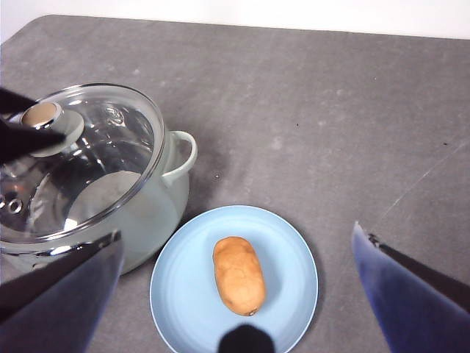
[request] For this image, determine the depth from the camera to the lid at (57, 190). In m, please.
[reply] 0.483 meters.
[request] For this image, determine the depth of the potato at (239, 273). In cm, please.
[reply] It's roughly 36.9 centimeters from the lens.
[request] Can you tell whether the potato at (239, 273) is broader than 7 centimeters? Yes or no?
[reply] no
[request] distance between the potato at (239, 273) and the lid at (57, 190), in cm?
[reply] It's about 30.0 centimeters.
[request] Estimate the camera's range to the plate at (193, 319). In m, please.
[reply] Estimated at 0.397 meters.
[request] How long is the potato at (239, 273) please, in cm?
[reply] 9.0 centimeters.
